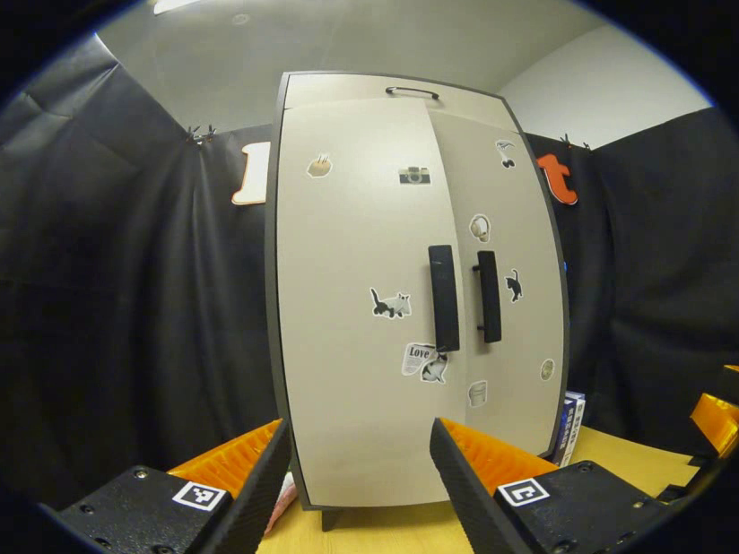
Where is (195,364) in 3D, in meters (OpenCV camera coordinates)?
(-0.532, 0.297, 0.724)

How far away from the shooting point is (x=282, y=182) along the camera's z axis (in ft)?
1.209

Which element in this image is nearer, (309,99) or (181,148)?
(309,99)

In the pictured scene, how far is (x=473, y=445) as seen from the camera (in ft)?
0.343

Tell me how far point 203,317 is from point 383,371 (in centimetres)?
69.5

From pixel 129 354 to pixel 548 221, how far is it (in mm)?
945

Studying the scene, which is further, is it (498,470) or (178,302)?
(178,302)

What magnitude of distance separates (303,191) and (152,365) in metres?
0.642

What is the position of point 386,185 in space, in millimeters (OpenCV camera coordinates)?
(25, -143, 374)

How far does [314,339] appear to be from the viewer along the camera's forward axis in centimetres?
33.3

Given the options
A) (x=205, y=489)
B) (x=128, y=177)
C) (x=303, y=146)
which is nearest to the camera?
(x=205, y=489)

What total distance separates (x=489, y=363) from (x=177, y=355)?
791mm

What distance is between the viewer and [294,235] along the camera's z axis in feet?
1.166

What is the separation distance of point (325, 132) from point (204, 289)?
2.199 ft

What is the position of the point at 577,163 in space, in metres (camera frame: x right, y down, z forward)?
(0.828, -0.531, 0.831)

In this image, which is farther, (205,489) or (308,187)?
(308,187)

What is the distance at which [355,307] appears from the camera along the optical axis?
0.342 m

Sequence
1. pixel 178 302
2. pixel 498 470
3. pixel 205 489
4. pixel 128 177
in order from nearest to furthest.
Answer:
pixel 205 489 < pixel 498 470 < pixel 128 177 < pixel 178 302

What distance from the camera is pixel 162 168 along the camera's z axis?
0.645m

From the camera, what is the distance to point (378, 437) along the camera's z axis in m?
0.314

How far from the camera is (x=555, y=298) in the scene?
16.78 inches

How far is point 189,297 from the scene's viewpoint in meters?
0.764

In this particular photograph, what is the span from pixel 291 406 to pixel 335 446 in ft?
0.281
